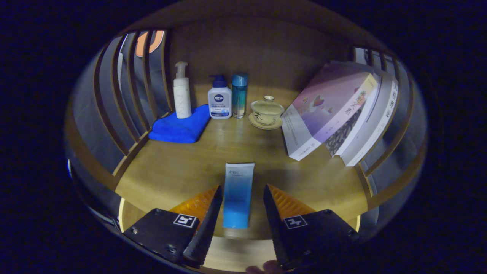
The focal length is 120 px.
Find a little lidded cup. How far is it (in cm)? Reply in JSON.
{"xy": [266, 111], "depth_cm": 25.9}
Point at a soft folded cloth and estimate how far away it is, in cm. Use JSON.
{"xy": [182, 128], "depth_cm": 24.7}
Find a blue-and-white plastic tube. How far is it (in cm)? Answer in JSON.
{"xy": [237, 195], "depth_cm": 14.4}
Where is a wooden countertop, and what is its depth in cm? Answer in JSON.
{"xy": [171, 167], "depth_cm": 19.0}
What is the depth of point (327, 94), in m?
0.17
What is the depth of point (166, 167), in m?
0.19
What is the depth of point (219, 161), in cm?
21.4
